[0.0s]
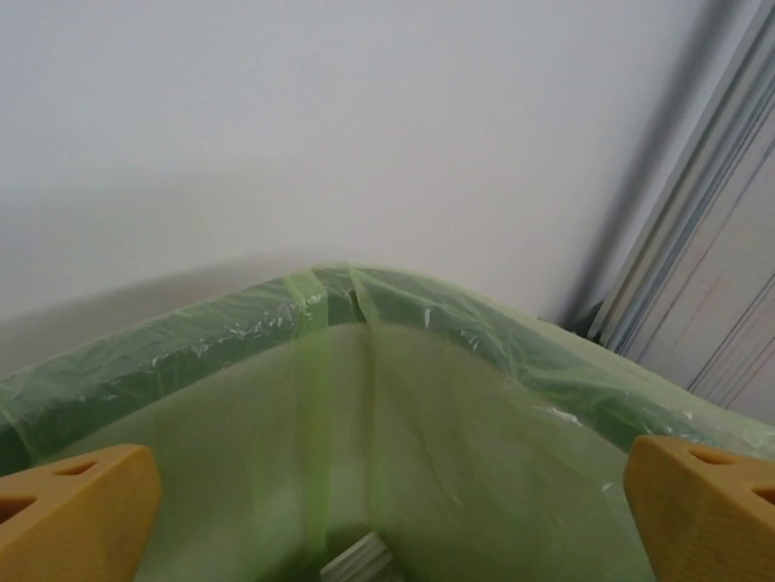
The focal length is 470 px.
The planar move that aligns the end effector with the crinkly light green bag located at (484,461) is 4.3 centimetres to the right and 8.6 centimetres down.
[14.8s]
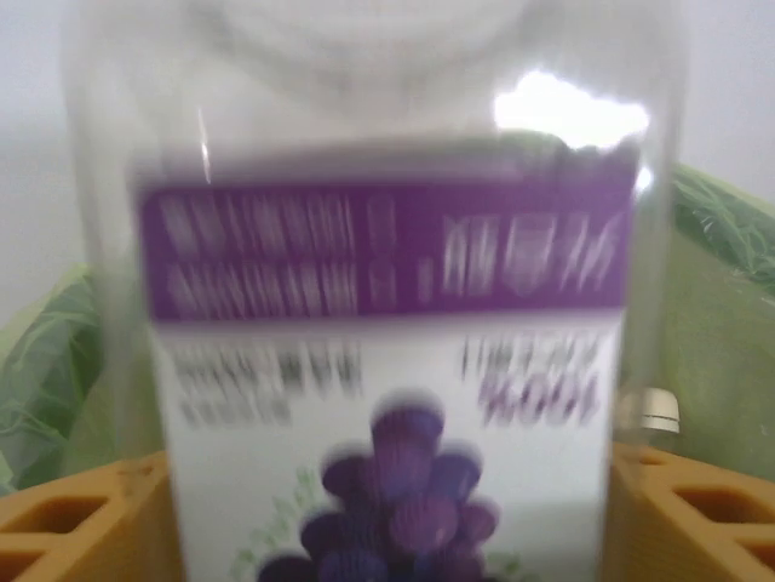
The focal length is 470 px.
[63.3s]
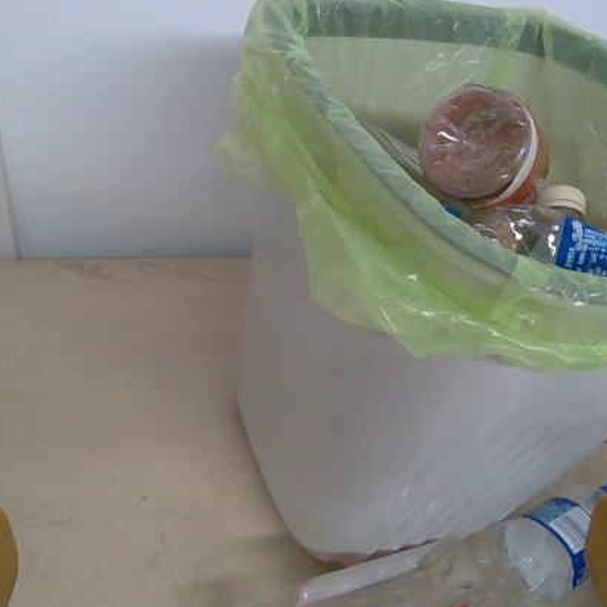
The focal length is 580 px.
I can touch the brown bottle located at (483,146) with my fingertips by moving 9.3 centimetres to the right, 2.3 centimetres up and 22.1 centimetres forward.
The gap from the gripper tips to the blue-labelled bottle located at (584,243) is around 26.0 centimetres.
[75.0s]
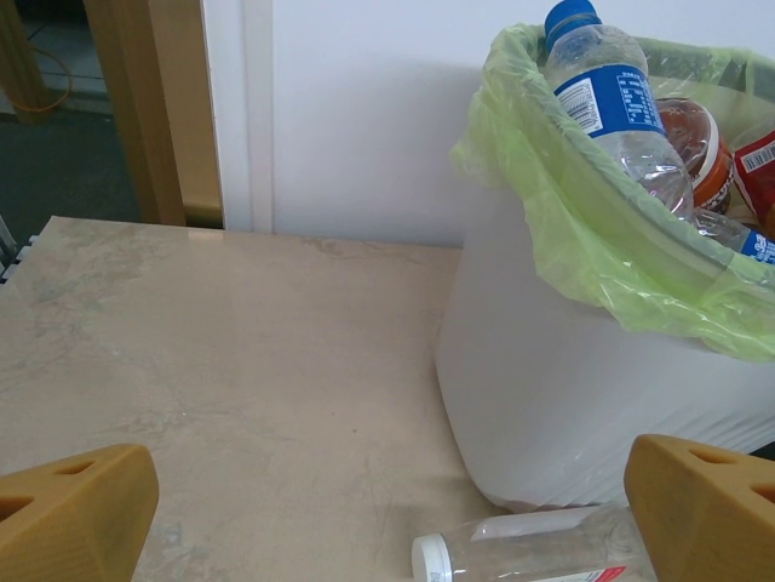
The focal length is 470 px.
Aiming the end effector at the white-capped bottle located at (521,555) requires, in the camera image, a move down.
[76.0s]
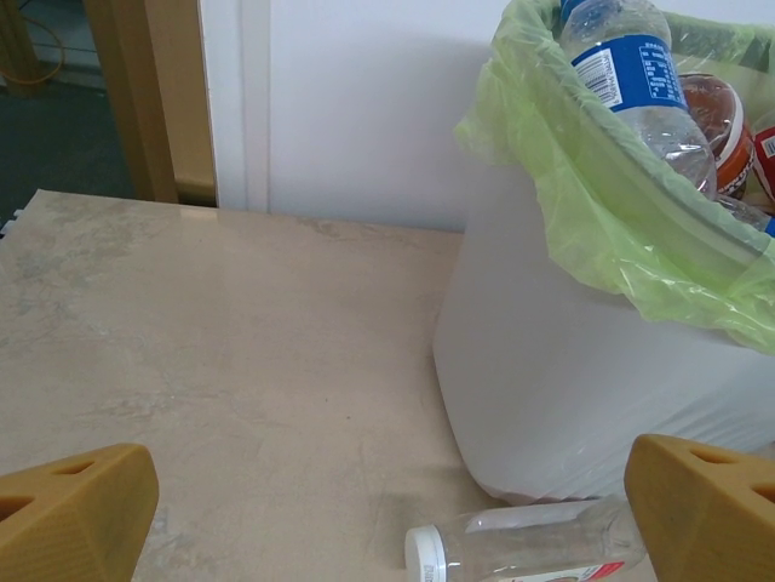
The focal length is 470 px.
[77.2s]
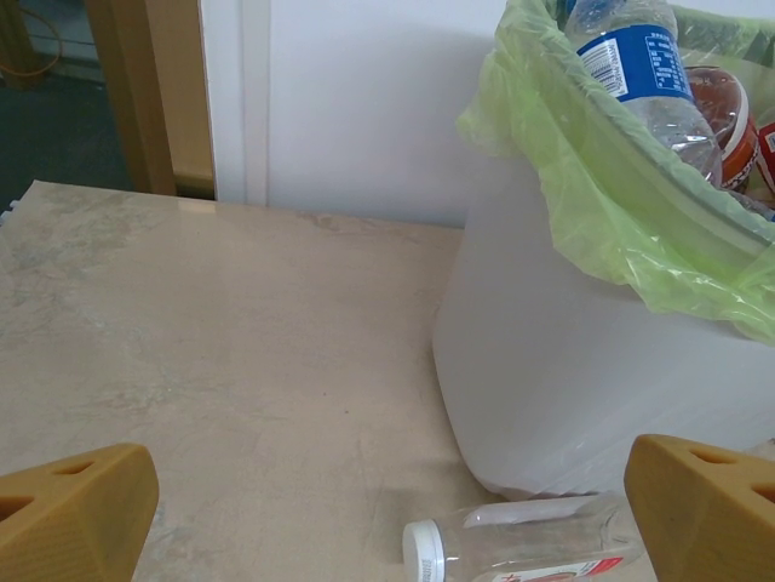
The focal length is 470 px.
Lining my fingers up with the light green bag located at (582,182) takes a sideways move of 7.3 centimetres to the right.
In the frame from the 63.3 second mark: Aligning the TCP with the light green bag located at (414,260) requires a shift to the right.
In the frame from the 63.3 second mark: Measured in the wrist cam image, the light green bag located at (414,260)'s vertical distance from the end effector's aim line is 0.5 centimetres up.
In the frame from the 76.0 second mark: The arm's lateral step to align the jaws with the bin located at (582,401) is 10.1 centimetres to the right.
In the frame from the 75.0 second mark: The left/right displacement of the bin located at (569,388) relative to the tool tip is 9.9 centimetres to the right.
